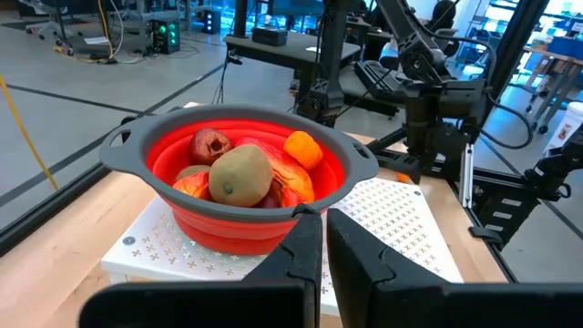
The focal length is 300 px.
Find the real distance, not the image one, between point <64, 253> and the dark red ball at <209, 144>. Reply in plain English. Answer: Straight line: 278 mm.
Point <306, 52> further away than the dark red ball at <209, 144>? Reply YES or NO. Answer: YES.
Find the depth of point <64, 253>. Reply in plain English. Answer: 384 mm from the camera.
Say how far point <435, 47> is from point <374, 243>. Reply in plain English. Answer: Best guess: 547 mm.
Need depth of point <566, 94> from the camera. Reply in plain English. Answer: Around 3761 mm.
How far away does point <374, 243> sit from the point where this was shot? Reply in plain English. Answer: I'd say 76 mm.
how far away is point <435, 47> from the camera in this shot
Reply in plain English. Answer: 516 mm from the camera.
